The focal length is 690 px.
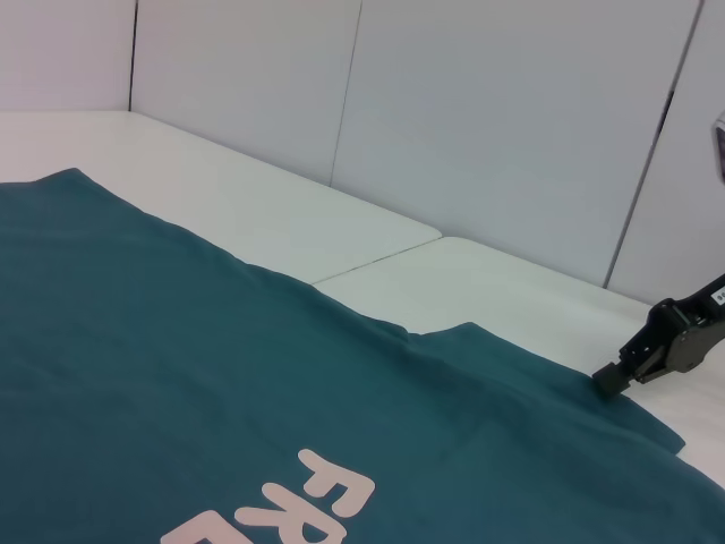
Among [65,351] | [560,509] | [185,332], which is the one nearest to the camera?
[560,509]

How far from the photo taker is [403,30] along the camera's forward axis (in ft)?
2.788

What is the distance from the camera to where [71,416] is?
37.6 cm

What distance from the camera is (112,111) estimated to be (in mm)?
1088

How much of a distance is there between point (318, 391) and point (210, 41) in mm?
727

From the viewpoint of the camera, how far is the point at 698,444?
49.1cm

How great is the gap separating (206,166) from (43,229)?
1.115 ft

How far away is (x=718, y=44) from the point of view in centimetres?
67.2

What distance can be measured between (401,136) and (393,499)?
59.6 centimetres

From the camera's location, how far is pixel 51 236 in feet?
1.948

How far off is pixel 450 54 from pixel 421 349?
0.442 meters

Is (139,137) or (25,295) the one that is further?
(139,137)

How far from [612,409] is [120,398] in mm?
329

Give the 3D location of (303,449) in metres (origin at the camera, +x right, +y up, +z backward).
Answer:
(-0.029, -0.097, -0.389)

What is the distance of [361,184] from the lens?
93.0 centimetres

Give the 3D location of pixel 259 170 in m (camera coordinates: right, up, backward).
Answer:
(-0.132, 0.147, -0.954)

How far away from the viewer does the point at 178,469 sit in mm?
353

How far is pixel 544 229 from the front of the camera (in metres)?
0.803

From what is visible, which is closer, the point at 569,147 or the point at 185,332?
the point at 185,332

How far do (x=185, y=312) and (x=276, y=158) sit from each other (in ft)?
1.712

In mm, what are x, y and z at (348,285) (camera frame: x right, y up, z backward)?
(-7, -8, -635)

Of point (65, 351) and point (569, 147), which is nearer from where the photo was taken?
point (65, 351)

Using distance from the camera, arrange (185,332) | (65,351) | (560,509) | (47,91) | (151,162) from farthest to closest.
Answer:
(47,91) → (151,162) → (185,332) → (65,351) → (560,509)
